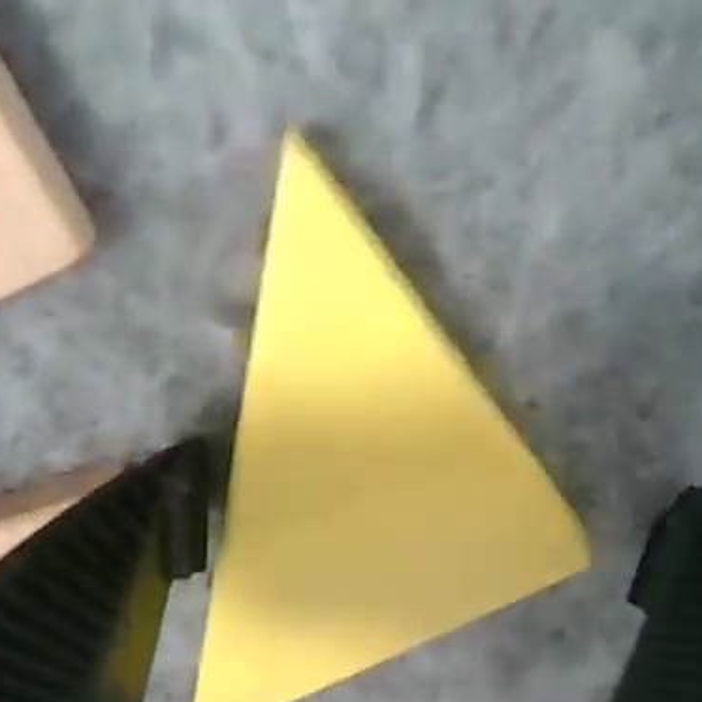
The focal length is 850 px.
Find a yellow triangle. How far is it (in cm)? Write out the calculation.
Position in the image: (392, 510)
Endpoints: (236, 437), (553, 488)
Size in the image = sqrt((553 - 236)**2 + (488 - 437)**2) = 321 px
Actual size ~ 4.2 cm
Depth = focal length * actual size / size in the image = 850 * 4.2 / 321 = 11.1 cm
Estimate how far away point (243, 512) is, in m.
0.11
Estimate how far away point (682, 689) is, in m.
0.08
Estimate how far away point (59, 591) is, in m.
0.09
